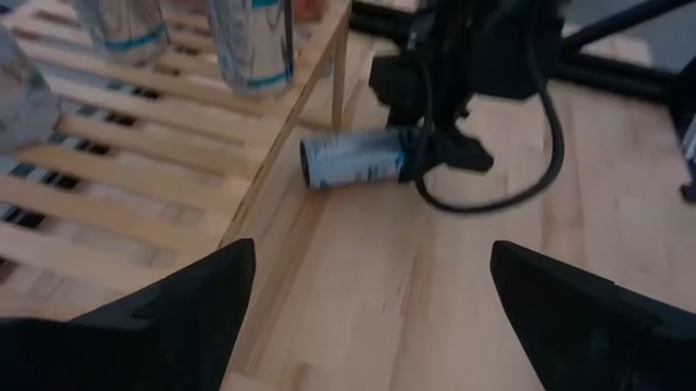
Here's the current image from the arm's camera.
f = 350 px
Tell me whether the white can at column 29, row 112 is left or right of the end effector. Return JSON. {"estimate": "left"}
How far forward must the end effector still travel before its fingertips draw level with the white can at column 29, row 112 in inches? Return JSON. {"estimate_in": 4.2}
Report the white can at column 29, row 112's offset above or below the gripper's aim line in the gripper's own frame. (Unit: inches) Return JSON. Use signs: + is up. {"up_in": 1.3}
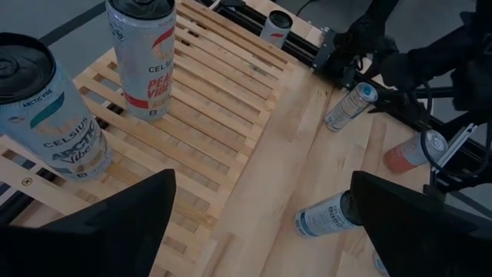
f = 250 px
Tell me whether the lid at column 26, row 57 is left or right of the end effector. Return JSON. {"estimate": "left"}
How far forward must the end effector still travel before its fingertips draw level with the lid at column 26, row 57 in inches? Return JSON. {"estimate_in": 2.7}
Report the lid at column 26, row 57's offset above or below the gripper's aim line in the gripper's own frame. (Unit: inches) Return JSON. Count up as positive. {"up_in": 2.0}
